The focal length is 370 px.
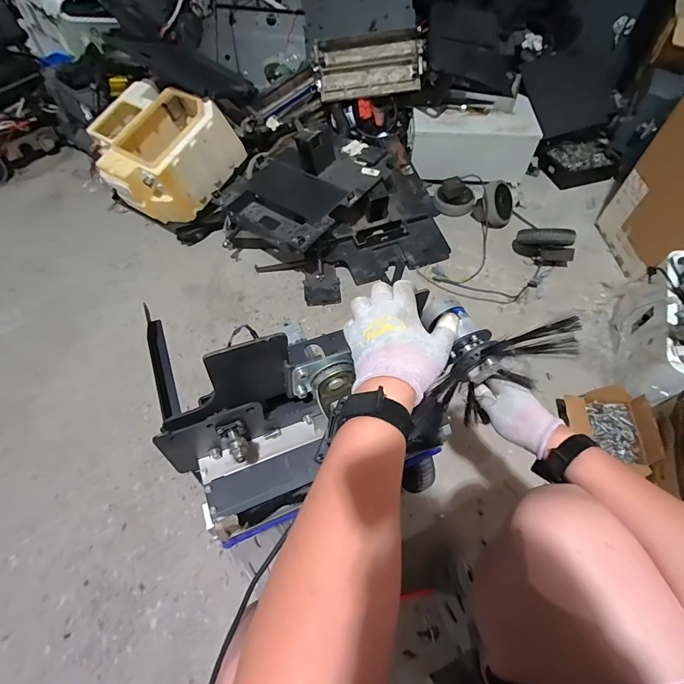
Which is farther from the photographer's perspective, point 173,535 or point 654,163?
point 654,163

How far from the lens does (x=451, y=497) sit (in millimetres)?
849

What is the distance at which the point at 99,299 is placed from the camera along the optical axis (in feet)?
3.76

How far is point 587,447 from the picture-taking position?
1.439ft

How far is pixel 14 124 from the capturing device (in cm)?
147.0

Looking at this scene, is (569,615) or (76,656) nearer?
(569,615)

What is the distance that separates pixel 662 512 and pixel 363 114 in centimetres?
148.6

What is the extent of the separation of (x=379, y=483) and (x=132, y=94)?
1.56m

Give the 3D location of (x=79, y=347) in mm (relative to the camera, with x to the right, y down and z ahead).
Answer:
(-758, 16, 1090)

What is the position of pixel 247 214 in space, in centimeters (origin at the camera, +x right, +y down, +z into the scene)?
(-30.7, -41.2, 121.5)

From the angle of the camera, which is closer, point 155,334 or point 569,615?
point 569,615

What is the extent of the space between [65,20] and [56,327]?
148.0 centimetres

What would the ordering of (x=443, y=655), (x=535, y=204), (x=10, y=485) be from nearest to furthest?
(x=443, y=655) → (x=10, y=485) → (x=535, y=204)

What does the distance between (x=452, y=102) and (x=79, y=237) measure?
1.44 meters

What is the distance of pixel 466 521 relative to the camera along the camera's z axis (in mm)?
829

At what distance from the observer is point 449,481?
86.4cm

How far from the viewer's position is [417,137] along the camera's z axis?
127.1 cm

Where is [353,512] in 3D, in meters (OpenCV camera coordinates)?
(0.008, 0.123, 0.270)

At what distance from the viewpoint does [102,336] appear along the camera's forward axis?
111.3cm

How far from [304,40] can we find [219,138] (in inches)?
21.28

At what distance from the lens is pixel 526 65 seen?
60.43 inches

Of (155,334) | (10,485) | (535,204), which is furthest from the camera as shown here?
(535,204)

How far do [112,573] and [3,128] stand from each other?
166.9 cm
